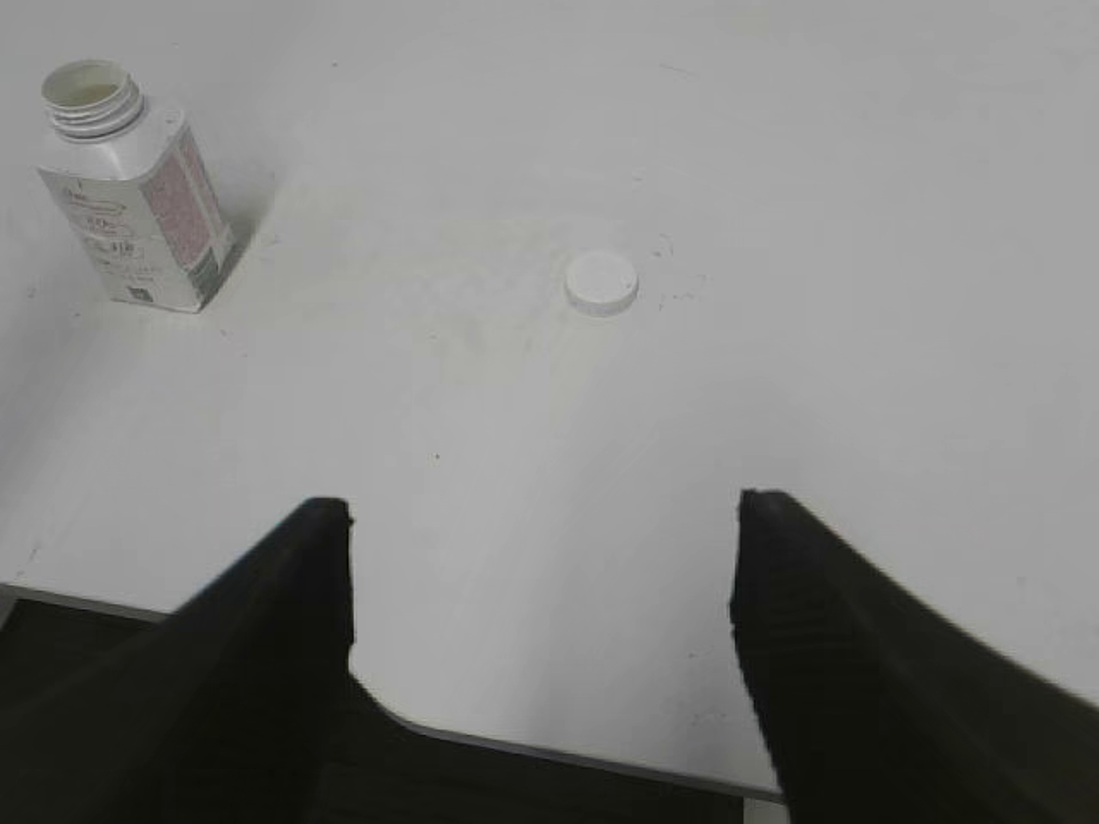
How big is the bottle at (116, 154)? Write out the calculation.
Physical span ≈ 12.5 cm
Opposite edges: (79, 62), (179, 309)
Apparent span = sqrt((179 - 79)^2 + (309 - 62)^2) = 266 px
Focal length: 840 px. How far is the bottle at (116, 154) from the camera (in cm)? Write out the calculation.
Distance from the camera = focal length * physical span / apparent span = 840 * 12.5 / 266 = 39.5 cm
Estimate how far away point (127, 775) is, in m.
0.061
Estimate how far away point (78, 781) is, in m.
0.060
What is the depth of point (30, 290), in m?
0.457
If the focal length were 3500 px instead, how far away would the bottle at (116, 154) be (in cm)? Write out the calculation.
Distance from the camera = focal length * physical span / apparent span = 3500 * 12.5 / 266 = 164.5 cm
